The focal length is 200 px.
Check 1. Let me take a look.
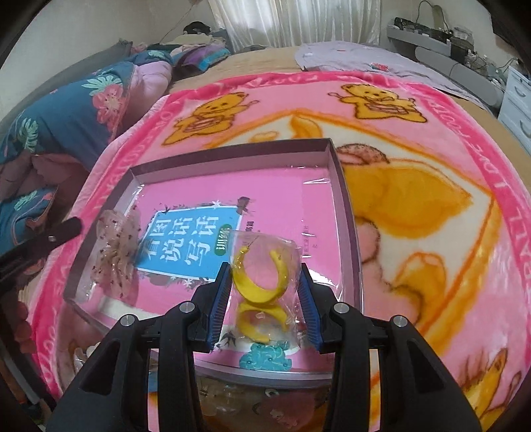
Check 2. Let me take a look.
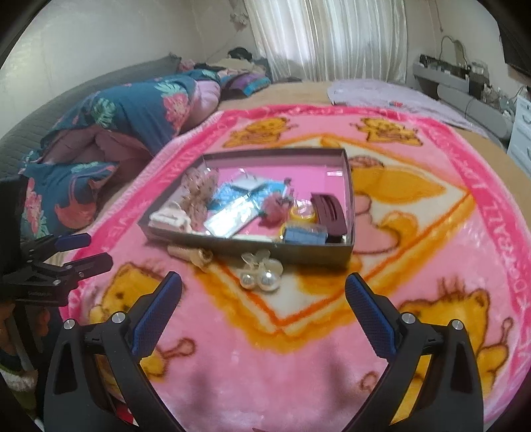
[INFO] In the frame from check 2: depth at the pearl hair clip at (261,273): 0.199 m
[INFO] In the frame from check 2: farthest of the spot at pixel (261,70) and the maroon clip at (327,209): The spot at pixel (261,70)
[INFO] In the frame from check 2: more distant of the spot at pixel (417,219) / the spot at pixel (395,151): The spot at pixel (395,151)
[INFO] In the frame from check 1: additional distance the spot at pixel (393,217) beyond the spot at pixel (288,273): 0.061 m
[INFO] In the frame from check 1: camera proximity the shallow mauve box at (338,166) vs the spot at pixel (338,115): The shallow mauve box at (338,166)
